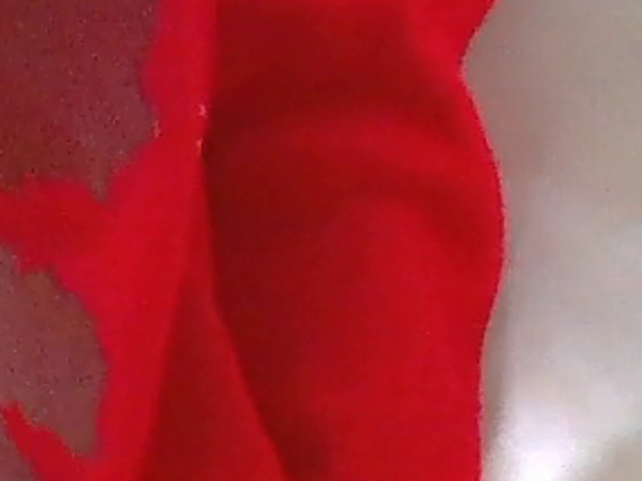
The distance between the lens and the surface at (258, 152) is 3.1 in.
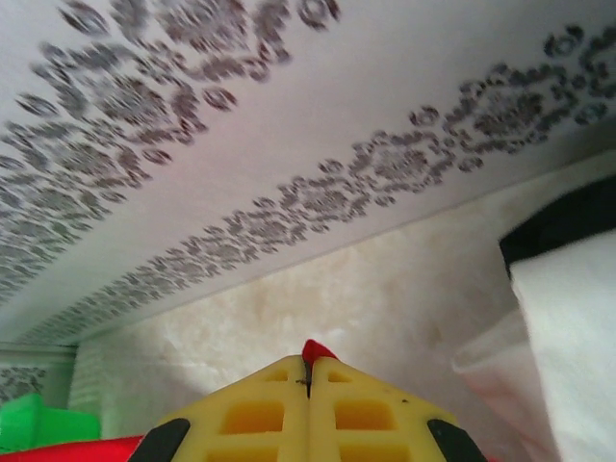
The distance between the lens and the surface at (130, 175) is 8.6 in.
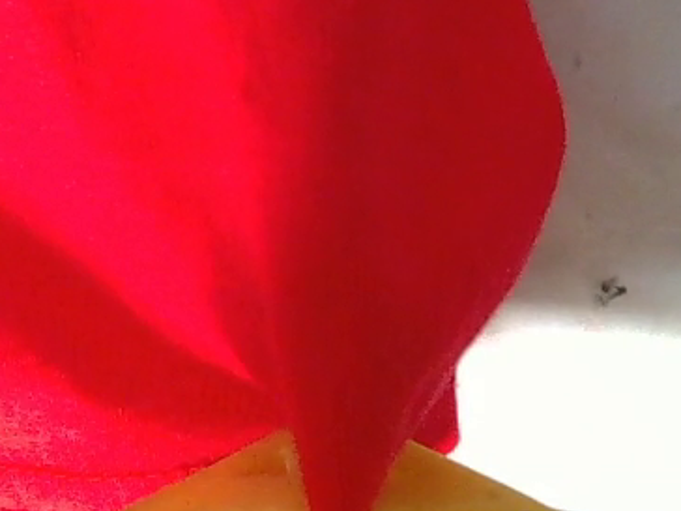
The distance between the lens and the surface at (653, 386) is 4.1 in.
